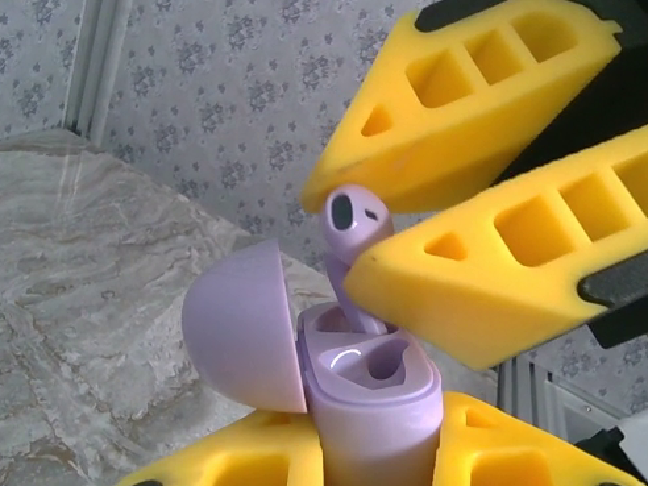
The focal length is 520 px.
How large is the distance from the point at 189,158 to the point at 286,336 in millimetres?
776

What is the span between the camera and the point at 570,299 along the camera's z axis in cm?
7.7

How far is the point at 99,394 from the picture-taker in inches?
17.49

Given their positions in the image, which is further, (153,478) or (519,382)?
(519,382)

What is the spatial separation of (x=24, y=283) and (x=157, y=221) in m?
0.189

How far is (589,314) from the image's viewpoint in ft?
0.250

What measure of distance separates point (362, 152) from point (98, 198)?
64.5 centimetres

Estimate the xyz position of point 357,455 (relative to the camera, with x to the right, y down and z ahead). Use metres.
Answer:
(0.005, 0.030, 0.072)

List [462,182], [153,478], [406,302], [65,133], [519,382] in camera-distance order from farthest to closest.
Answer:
[65,133], [519,382], [462,182], [406,302], [153,478]

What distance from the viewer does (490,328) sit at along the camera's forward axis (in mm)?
86

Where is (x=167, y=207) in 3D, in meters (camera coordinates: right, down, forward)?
(-0.207, -0.048, 0.709)

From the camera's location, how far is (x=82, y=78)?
775mm

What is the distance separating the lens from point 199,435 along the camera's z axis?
17.59 inches

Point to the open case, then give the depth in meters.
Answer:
[369,379], 0.082 meters

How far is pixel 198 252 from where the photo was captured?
0.655 metres

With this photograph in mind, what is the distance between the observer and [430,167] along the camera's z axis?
10.3 cm

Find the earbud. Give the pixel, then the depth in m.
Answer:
(352, 215), 0.086 m

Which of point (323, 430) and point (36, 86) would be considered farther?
point (36, 86)
